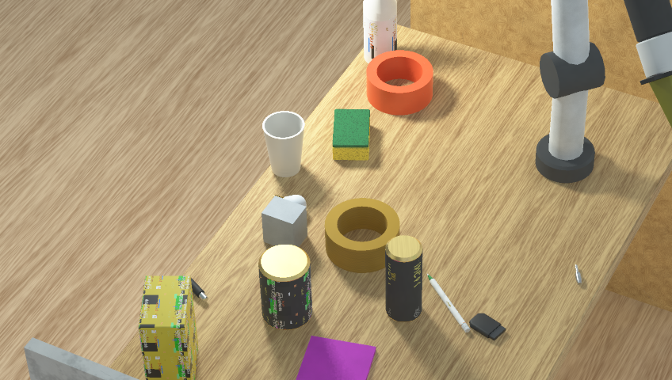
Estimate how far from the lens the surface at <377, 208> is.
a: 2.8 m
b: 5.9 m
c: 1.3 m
a

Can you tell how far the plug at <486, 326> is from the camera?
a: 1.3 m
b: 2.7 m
b

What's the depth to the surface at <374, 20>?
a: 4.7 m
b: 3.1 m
b

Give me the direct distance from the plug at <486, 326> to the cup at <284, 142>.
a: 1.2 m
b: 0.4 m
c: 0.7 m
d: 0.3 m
b

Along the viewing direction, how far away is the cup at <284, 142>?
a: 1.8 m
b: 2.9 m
b

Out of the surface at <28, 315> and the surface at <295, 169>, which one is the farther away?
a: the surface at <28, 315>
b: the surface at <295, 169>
a

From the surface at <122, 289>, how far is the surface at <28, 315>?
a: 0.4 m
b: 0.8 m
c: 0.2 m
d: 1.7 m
c

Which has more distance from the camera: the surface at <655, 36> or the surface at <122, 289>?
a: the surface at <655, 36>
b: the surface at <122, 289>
b

